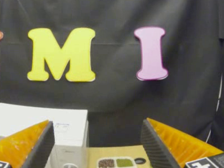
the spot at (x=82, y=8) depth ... 84.6 centimetres.
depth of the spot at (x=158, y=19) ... 88.3 centimetres.
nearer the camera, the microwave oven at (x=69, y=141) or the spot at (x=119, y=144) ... The microwave oven at (x=69, y=141).
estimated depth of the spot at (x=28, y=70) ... 86.0 centimetres.
